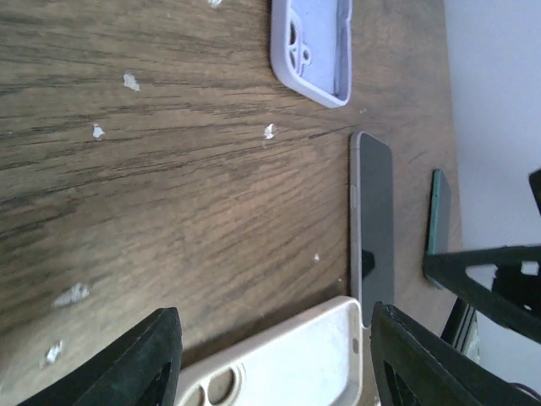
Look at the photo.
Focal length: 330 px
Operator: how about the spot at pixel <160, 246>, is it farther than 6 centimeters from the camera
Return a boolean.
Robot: True
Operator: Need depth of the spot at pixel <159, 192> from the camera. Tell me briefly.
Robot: Estimated at 12.8 centimeters.
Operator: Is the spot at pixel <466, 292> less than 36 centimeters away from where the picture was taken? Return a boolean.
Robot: True
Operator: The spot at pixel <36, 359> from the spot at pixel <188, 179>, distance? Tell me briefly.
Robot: ~7.8 centimeters
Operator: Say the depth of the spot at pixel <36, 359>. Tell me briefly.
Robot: Looks like 9.6 centimeters.
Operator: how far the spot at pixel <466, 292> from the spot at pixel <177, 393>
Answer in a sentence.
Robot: I'd say 17.8 centimeters.
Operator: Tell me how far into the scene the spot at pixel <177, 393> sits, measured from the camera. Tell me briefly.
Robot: 12.6 centimeters from the camera.
